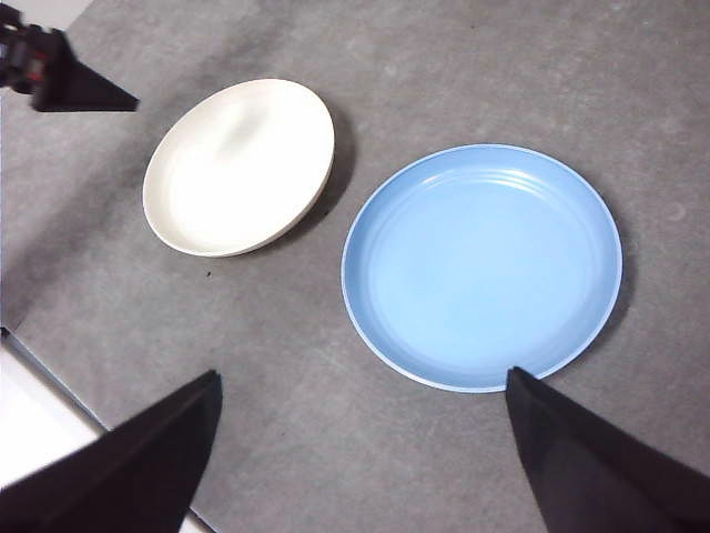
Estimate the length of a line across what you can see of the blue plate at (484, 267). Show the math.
Real size ≈ 19.9 cm
Opposite edges: (347, 310), (616, 225)
Apparent size = √((616 − 347)² + (310 − 225)²) = 282 px
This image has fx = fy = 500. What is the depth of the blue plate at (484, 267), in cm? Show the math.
Depth = focal length × real size / apparent size = 500 × 19.9 / 282 = 35.3 cm
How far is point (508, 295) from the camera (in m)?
0.368
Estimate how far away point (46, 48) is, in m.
0.372
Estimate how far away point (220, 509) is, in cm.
36.7
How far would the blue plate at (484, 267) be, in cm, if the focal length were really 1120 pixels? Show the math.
Depth = focal length × real size / apparent size = 1120 × 19.9 / 282 = 79.0 cm
